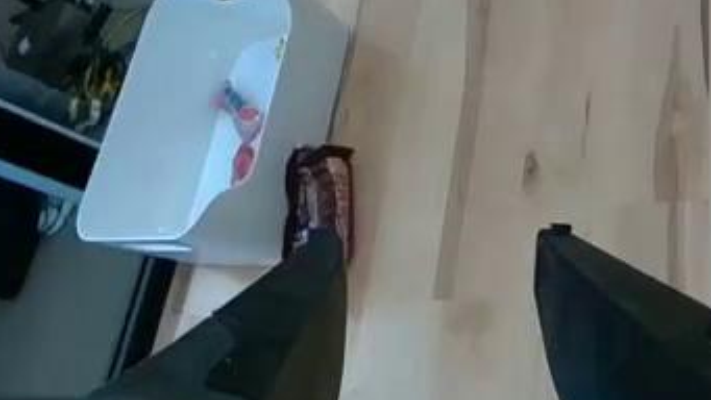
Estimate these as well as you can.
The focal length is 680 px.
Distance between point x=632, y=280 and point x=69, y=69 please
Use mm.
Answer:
~3483 mm
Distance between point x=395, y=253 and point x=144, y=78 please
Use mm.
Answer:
~234 mm
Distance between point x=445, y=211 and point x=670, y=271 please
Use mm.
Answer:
~119 mm
